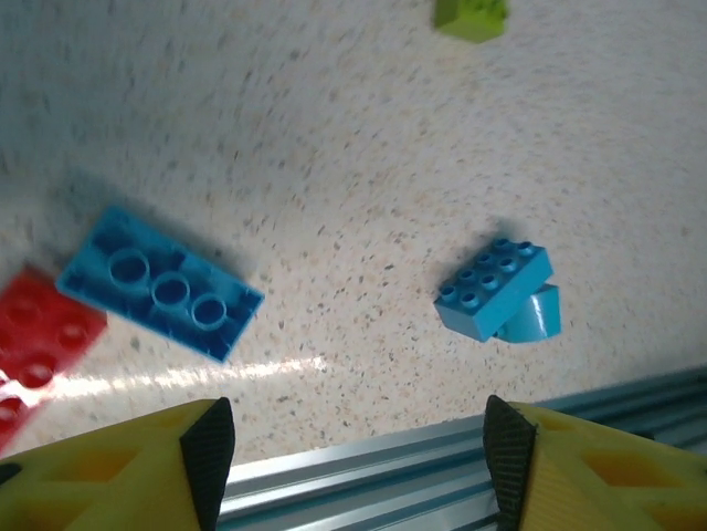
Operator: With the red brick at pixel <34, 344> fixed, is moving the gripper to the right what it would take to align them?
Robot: No
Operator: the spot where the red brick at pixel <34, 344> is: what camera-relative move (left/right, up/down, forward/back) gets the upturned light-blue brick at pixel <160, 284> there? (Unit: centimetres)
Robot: Left 3.4 centimeters / down 1.9 centimeters / back 1.7 centimeters
